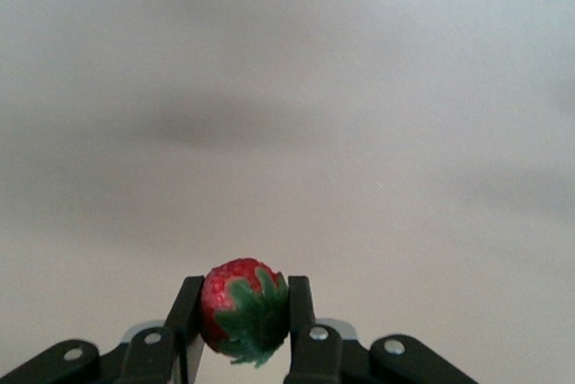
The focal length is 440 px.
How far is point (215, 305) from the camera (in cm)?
13.7
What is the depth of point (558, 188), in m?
0.33
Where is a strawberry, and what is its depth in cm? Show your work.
Position in the image: (243, 296)
Edges: (244, 258), (244, 362)
Span in the image = 362 − 258 = 104 px
Real span ≈ 3.2 cm
Distance = focal length × real span / span in the image = 440 × 3.2 / 104 = 13.5 cm
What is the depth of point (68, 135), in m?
0.37
